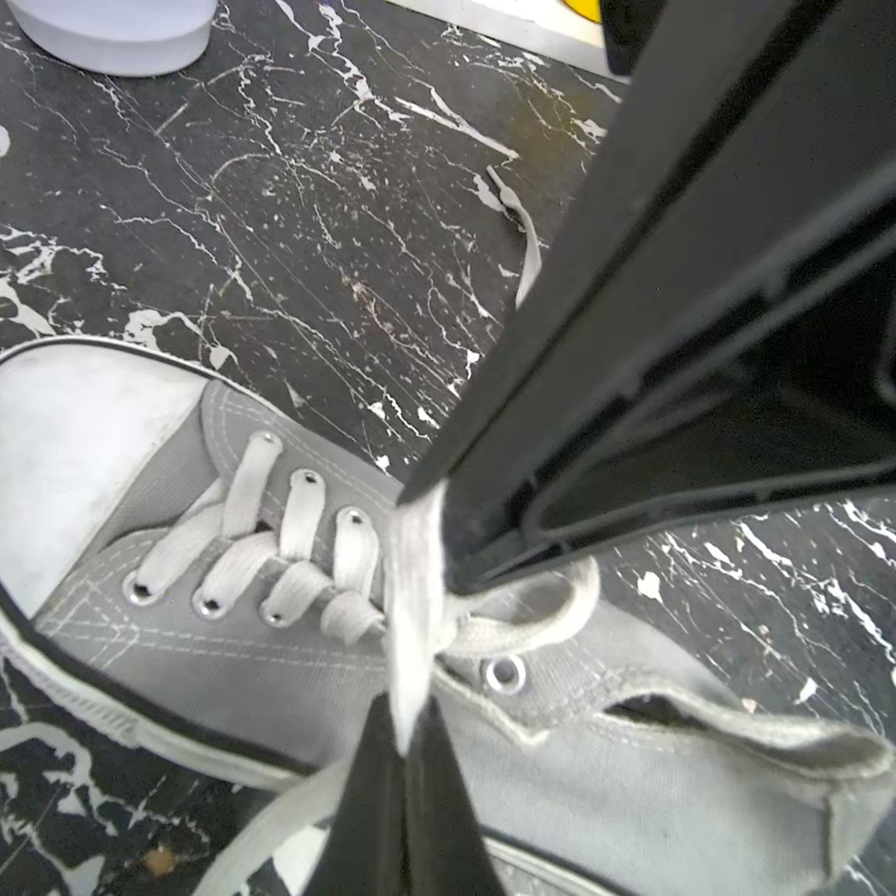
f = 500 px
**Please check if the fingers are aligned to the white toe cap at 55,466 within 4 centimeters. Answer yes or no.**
no

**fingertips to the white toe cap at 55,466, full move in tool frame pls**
left by 8.5 centimeters / up by 2.7 centimeters / forward by 4.3 centimeters

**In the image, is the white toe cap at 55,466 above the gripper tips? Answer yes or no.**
yes

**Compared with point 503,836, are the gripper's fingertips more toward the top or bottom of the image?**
top

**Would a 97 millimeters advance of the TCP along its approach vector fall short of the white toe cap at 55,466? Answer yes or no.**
no

